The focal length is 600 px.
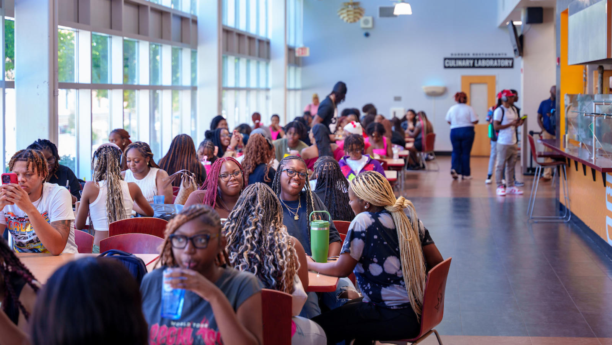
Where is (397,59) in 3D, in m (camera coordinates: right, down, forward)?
(2.76, -3.40, 18.05)

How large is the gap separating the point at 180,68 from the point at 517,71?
36.4 feet

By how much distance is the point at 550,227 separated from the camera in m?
7.33

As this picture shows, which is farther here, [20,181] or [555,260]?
[555,260]

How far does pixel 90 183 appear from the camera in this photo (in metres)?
4.14

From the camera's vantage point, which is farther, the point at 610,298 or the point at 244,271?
the point at 610,298

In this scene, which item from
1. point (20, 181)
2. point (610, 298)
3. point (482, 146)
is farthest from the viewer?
point (482, 146)

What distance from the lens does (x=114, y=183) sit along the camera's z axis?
420 centimetres

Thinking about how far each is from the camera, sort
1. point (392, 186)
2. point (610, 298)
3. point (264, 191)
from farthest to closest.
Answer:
point (392, 186), point (610, 298), point (264, 191)

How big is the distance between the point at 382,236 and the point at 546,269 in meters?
3.26

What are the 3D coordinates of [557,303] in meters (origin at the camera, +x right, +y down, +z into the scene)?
(1.91, 0.99, 4.56)

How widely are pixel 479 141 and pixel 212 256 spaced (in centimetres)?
1624

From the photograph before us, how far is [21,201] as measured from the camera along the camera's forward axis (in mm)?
2955

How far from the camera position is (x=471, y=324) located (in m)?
4.14

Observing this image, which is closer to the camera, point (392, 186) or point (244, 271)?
point (244, 271)

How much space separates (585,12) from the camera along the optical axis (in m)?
6.46

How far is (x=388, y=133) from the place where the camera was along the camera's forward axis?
11148mm

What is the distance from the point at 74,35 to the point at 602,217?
5961 millimetres

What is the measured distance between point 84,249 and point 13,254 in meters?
1.66

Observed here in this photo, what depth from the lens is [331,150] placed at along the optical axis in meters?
7.78

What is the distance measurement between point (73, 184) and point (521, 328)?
365cm

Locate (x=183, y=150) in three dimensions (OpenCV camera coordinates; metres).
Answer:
(-1.18, -0.21, 5.75)

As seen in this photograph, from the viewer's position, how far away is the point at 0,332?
6.00ft
